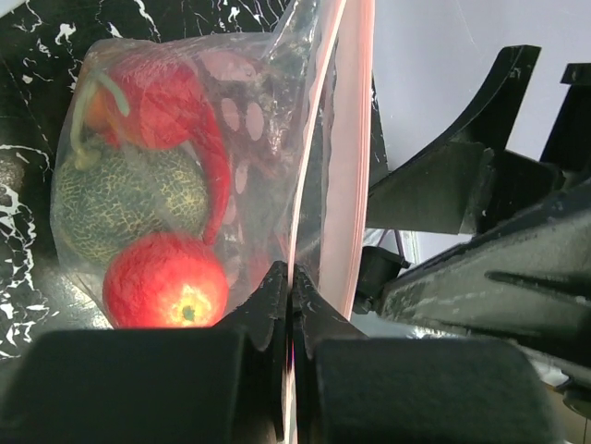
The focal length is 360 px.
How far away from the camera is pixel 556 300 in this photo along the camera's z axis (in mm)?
113

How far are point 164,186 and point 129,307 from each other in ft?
0.294

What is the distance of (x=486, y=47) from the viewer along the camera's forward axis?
0.550 metres

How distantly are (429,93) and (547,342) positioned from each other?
61.1 centimetres

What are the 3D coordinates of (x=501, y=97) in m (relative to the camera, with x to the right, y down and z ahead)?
(0.102, -0.064, 0.178)

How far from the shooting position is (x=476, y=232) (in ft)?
0.678

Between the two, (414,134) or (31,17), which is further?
(414,134)

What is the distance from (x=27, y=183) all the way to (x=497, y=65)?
1.175ft

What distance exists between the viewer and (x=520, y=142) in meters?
0.583

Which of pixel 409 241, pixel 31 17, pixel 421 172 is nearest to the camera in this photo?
pixel 421 172

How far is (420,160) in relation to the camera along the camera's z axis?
0.187 meters

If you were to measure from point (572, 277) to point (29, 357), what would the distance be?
133mm

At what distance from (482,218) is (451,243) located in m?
0.603

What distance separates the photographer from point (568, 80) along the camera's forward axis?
0.538 feet

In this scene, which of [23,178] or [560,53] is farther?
[560,53]

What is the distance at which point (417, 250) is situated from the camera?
0.818 meters

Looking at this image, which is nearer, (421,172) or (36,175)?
(421,172)

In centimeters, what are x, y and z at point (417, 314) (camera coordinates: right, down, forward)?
(3.9, 2.9, 11.6)

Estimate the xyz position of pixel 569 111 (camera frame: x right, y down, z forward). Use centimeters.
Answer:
(12.9, -5.4, 16.9)

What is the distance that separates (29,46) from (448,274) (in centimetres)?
36.5

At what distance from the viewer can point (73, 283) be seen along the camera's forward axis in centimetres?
33.5

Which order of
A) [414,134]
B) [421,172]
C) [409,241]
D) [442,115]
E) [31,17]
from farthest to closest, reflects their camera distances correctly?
[409,241], [414,134], [442,115], [31,17], [421,172]

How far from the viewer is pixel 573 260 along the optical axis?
4.18 inches
